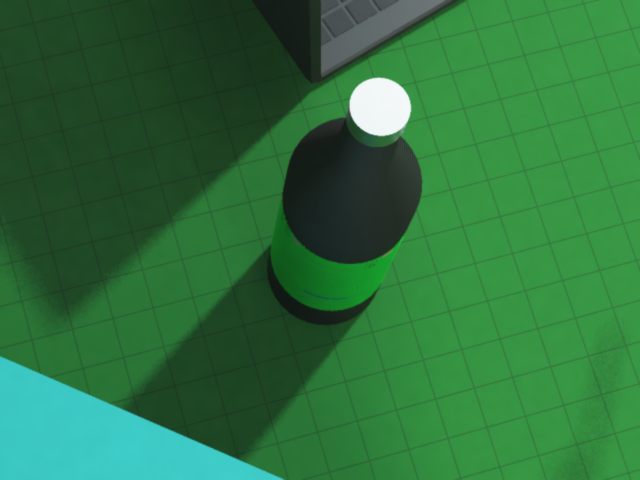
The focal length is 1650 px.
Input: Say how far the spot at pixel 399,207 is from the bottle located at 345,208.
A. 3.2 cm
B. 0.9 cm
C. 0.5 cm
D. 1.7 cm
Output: A.
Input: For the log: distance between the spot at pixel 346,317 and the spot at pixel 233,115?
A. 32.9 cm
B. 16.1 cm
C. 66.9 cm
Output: B.
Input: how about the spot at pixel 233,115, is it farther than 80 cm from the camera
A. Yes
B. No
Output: A.
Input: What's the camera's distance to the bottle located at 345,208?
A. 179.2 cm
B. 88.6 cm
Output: B.
